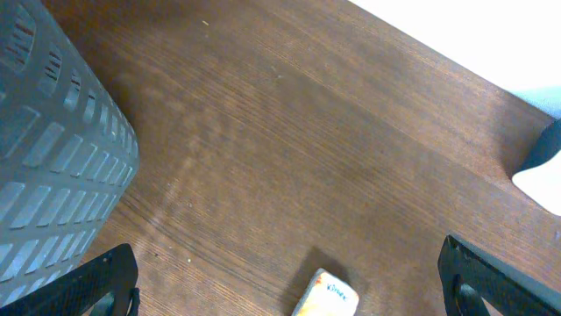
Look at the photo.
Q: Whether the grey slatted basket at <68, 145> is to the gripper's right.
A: no
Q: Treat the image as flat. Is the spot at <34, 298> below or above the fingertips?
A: below
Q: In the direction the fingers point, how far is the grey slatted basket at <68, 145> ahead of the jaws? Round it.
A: 4 in
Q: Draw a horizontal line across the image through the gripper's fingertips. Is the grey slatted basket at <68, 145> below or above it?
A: above
